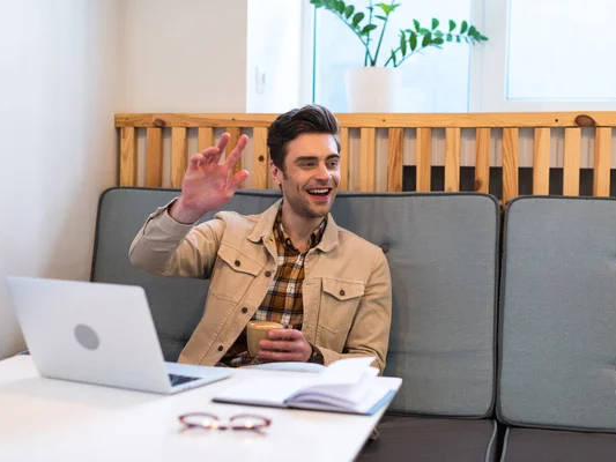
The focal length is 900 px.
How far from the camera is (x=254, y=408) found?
1.25m

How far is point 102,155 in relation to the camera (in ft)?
8.28

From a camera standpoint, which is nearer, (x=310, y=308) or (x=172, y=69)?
(x=310, y=308)

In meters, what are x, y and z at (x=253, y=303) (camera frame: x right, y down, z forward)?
(-0.12, 0.17, 2.07)

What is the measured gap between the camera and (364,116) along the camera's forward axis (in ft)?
8.01

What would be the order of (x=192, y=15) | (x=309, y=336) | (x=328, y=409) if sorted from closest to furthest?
(x=328, y=409) → (x=309, y=336) → (x=192, y=15)

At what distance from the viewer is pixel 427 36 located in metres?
2.69

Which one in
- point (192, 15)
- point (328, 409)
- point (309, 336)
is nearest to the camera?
point (328, 409)

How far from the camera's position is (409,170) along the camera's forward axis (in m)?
2.56

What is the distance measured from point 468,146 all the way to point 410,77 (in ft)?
2.15

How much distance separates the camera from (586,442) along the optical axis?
1.88m

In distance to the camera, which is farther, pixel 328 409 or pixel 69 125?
pixel 69 125

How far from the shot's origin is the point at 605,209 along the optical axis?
82.4 inches

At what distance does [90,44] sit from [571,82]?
1.48 m

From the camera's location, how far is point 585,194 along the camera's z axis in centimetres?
247

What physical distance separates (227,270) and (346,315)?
30 centimetres

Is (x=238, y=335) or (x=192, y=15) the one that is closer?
(x=238, y=335)

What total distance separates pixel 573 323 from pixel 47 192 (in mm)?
1305

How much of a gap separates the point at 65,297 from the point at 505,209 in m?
1.21

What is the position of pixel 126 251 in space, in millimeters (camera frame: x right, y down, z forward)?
(-474, 53, 2354)

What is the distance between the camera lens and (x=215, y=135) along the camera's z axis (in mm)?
2558

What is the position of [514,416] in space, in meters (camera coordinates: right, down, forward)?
(0.47, 0.42, 2.03)

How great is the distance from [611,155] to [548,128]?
173mm
